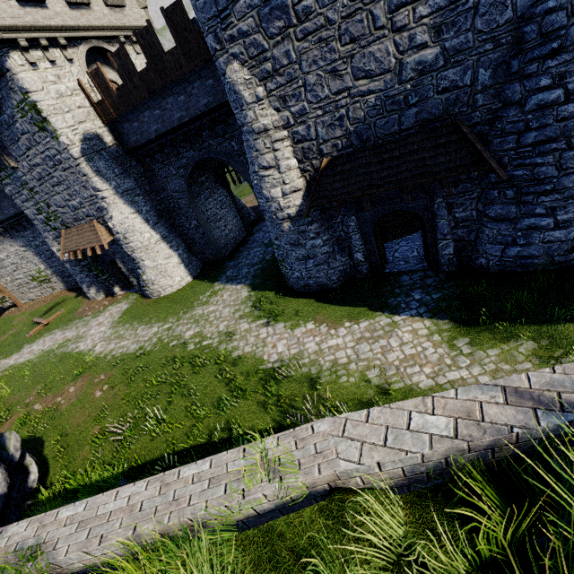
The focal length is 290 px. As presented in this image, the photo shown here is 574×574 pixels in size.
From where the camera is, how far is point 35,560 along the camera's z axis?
2.83 meters

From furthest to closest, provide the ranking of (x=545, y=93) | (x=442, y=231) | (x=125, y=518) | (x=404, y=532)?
(x=442, y=231)
(x=545, y=93)
(x=125, y=518)
(x=404, y=532)

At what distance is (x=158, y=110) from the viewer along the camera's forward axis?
48.8 feet

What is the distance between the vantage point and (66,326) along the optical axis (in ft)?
70.3

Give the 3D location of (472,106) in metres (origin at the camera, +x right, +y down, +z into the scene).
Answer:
(5.27, -5.14, 8.16)

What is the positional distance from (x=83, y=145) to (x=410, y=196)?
16822 millimetres

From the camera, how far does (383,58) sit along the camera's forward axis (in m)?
8.22

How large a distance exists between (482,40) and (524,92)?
5.55ft

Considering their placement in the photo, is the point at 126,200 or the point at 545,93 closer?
the point at 545,93

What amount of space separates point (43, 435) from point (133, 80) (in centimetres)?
1683

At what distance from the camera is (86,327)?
1992cm

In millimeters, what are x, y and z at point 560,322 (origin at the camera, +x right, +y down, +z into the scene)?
(7092, 920, 7453)

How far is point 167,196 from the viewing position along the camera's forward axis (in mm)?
19094

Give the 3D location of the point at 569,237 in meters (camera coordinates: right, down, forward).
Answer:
(8.23, -1.45, 8.38)

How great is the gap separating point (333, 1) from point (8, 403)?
22.9m

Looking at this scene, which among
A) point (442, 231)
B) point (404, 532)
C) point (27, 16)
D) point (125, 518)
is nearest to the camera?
point (404, 532)

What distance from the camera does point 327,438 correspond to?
9.04 ft

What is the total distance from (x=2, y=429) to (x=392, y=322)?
732 inches

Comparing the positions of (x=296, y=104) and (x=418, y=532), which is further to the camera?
(x=296, y=104)

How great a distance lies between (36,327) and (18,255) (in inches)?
336

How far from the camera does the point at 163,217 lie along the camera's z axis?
64.0 ft

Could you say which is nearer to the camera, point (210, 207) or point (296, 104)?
point (296, 104)

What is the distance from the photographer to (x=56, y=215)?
1945 cm
